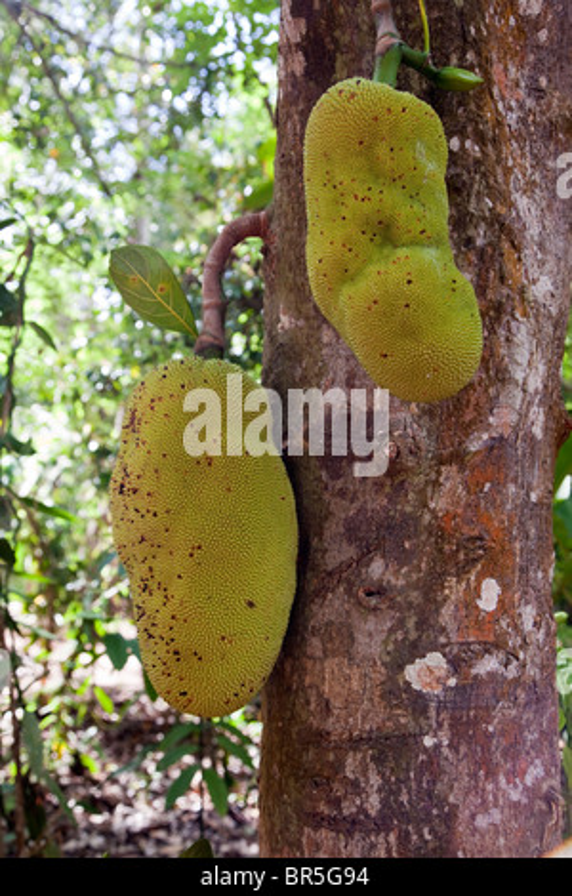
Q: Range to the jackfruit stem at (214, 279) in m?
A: Approximately 1.41 m.
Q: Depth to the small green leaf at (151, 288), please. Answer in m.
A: I'd estimate 1.36 m.
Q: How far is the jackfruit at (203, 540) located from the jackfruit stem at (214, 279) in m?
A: 0.34 m or so.
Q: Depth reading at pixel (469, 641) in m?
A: Maybe 1.15 m.
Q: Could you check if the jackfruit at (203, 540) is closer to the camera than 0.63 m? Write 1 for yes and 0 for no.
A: 0
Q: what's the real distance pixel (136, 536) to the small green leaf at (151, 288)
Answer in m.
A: Just about 0.29 m.
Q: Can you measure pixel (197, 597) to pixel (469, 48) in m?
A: Estimated: 0.62 m.
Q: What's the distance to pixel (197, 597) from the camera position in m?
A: About 1.22 m.
